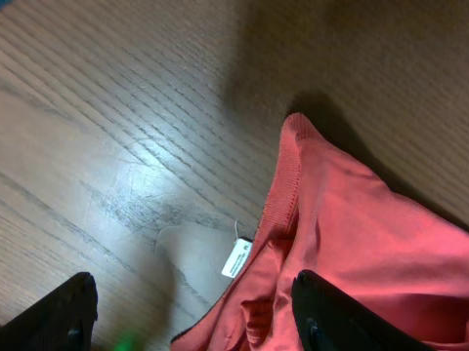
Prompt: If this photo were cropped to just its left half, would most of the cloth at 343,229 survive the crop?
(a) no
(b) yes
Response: (a)

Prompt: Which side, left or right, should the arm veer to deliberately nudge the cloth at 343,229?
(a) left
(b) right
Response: (b)

